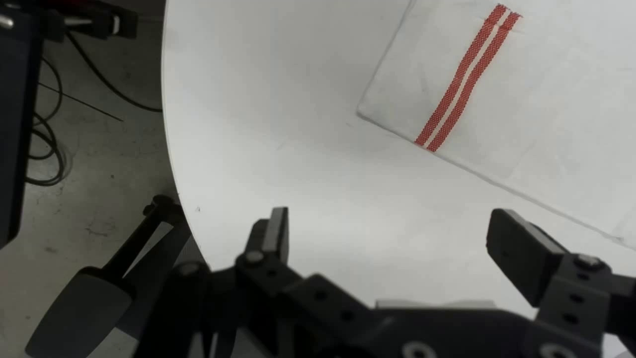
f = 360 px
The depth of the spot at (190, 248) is 26in.
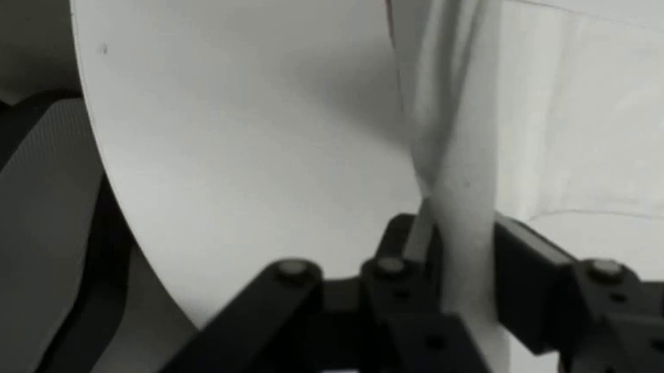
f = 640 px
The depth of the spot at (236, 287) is 19in.
